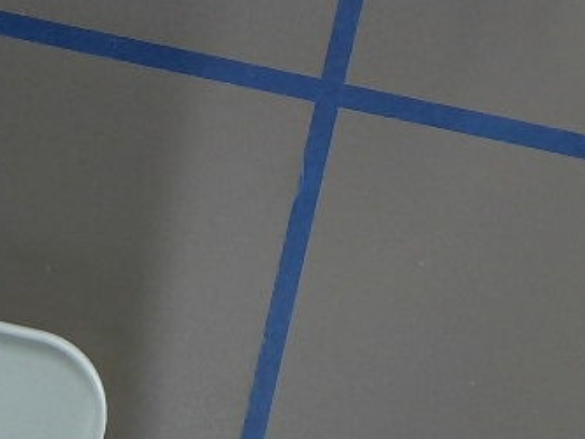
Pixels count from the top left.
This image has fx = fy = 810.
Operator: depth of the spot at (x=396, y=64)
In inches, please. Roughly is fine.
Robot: 13 in
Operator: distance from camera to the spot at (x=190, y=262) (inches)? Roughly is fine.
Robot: 14 in
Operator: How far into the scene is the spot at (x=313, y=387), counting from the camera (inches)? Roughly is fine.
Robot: 14 in
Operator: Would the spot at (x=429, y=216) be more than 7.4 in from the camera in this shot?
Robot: yes
